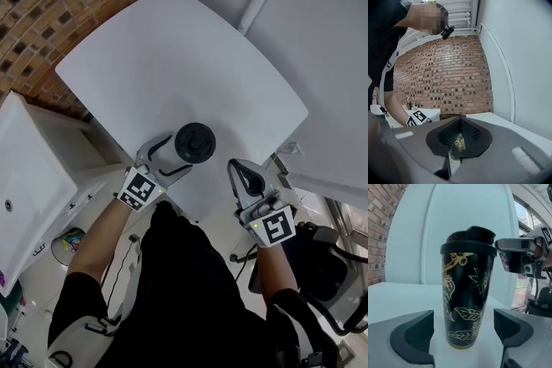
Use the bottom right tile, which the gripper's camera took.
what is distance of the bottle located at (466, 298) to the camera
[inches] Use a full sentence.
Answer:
The bottle located at (466, 298) lies at roughly 3.4 in from the camera.
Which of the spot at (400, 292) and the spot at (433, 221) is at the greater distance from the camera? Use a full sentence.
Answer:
Given the spot at (400, 292) and the spot at (433, 221), the farther one from the lens is the spot at (433, 221).
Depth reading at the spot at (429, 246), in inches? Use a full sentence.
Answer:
The distance from the camera to the spot at (429, 246) comes out to 21.9 in.
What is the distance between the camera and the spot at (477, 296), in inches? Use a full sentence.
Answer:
The spot at (477, 296) has a depth from the camera of 3.5 in.
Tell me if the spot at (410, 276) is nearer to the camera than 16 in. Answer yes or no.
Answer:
no
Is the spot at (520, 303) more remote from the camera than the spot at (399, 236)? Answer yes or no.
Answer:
yes
